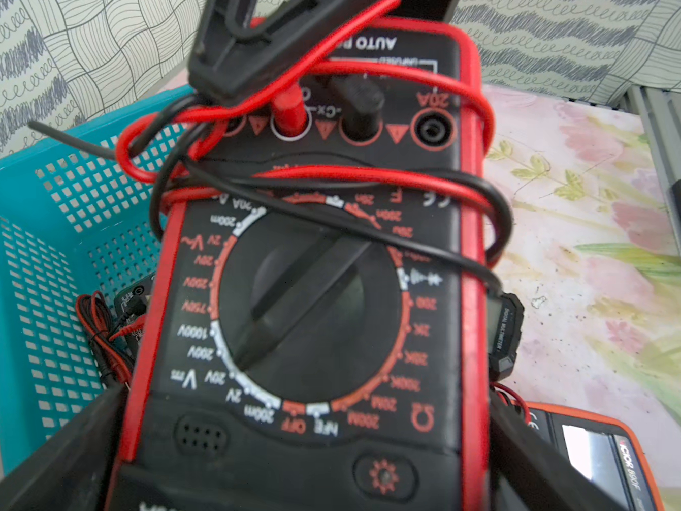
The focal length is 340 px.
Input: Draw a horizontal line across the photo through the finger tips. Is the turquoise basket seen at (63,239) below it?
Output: no
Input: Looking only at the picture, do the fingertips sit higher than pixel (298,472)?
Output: yes
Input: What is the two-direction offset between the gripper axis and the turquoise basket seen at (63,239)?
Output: left 244 mm / down 99 mm
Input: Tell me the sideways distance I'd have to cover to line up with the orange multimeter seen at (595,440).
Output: right 204 mm
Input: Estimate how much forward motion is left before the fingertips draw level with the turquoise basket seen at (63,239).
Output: 253 mm
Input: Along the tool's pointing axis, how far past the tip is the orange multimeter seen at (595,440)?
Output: 79 mm
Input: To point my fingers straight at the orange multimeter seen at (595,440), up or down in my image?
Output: down
